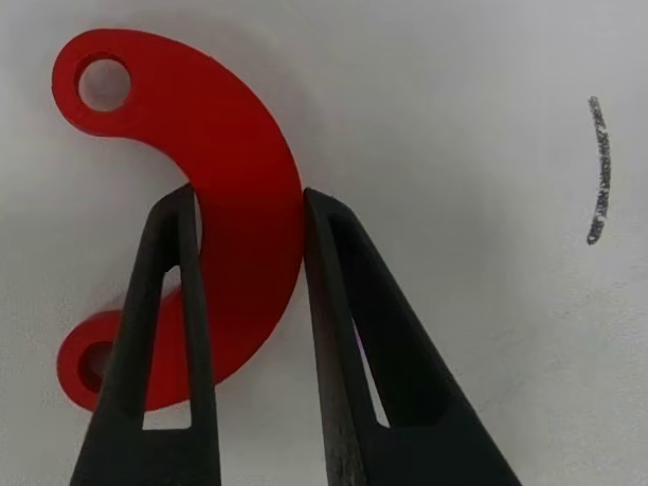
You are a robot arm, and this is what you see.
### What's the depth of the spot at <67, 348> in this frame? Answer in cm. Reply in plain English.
The z-distance from the camera to the spot at <67, 348> is 11.9 centimeters.

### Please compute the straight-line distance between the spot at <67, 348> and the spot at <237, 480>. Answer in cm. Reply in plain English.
Measured in 3D, the distance from the spot at <67, 348> to the spot at <237, 480> is 4.2 centimeters.

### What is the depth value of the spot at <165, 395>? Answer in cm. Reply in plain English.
From the viewpoint of this photo, the spot at <165, 395> is 12.1 centimeters away.

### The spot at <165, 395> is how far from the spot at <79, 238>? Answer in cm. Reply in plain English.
A straight line from the spot at <79, 238> to the spot at <165, 395> would be 3.4 centimeters long.

